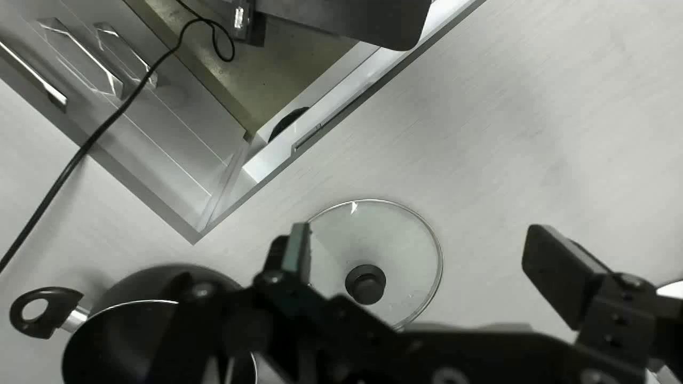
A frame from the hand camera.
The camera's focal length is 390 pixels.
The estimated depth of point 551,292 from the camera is 14cm.
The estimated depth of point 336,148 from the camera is 53cm.
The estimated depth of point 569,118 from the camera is 54cm.
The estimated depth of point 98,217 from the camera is 53cm.
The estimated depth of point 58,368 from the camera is 61cm.
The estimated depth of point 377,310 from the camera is 64cm.
